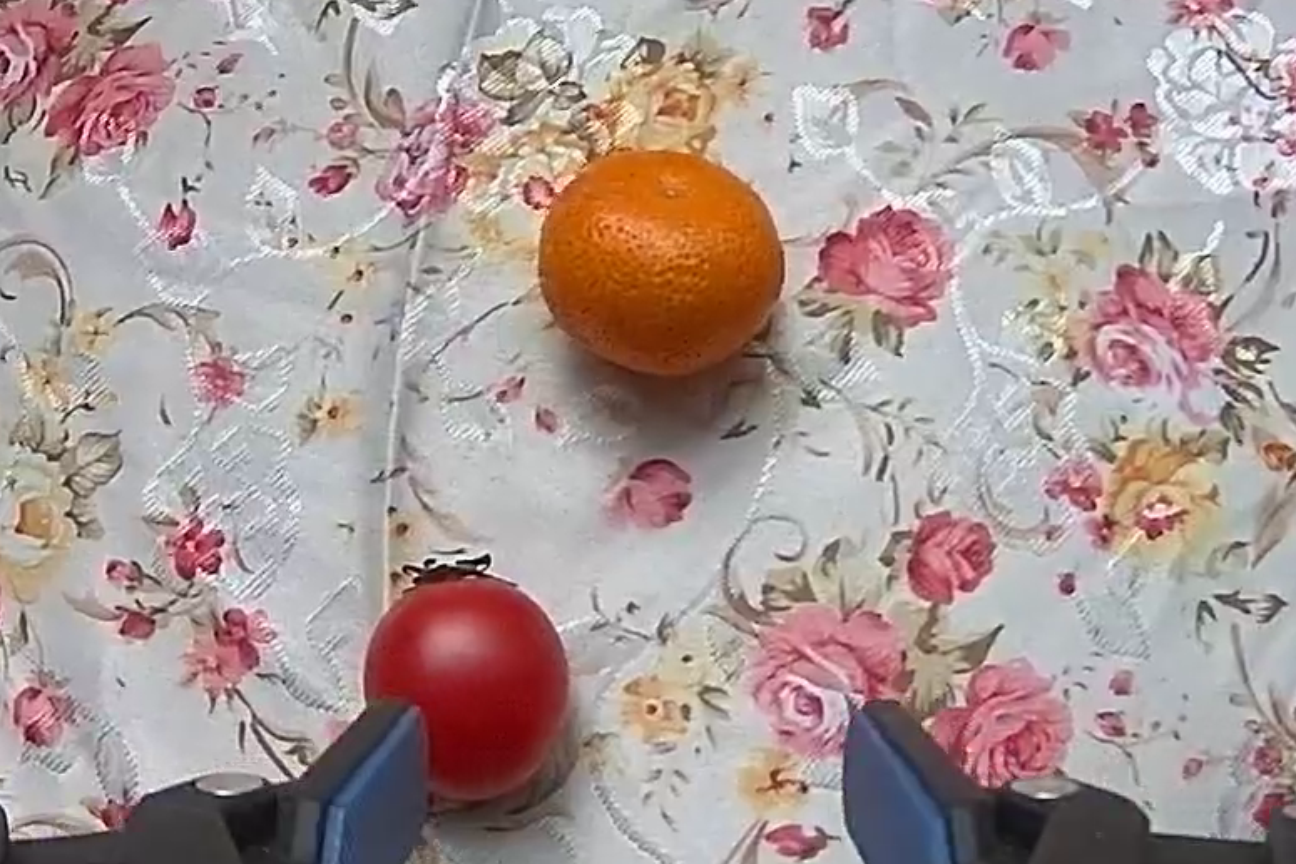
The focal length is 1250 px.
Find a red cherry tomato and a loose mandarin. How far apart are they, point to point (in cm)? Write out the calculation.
Red cherry tomato: at (469, 712), depth: about 18.7 cm
Loose mandarin: at (663, 259), depth: about 19.2 cm
Gap in the image plane: about 7.6 cm
Depth gap = 19.2 - 18.7 = 0.5 cm
Total distance = sqrt(gap in the image plane^2 + depth gap^2) = sqrt(7.6^2 + 0.5^2) = 7.6 cm
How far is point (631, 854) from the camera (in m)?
0.205
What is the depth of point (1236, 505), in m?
0.215
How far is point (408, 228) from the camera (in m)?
0.228
